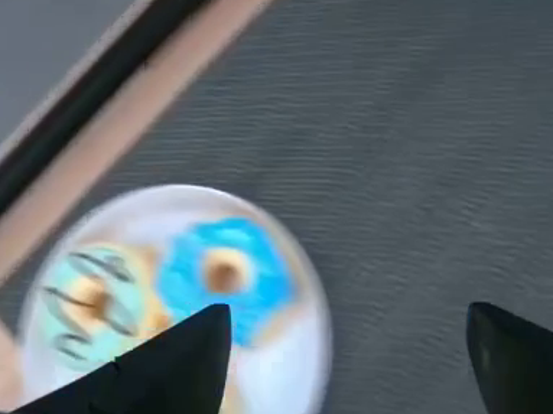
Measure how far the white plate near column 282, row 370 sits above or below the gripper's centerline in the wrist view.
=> 11.2 centimeters down.
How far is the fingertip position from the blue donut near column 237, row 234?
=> 18.9 centimeters.
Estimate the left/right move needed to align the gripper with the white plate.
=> 2.7 centimeters to the left.
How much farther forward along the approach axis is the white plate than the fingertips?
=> 14.4 centimeters.
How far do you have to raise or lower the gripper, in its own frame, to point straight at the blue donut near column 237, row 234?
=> 3.6 centimeters down.
